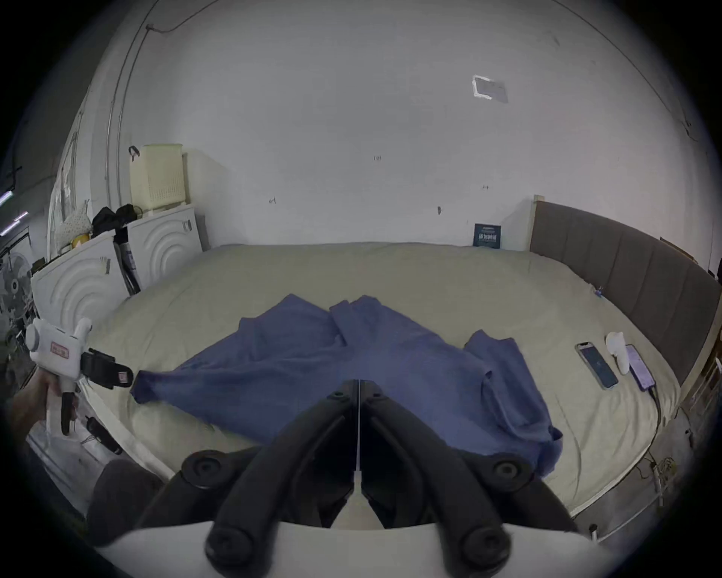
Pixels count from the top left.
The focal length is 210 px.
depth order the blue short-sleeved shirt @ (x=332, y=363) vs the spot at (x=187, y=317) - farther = The spot at (x=187, y=317).
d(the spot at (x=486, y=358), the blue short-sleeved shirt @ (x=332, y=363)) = 268 millimetres.
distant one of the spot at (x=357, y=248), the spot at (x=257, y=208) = The spot at (x=257, y=208).
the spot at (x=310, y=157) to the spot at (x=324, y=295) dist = 891 millimetres.
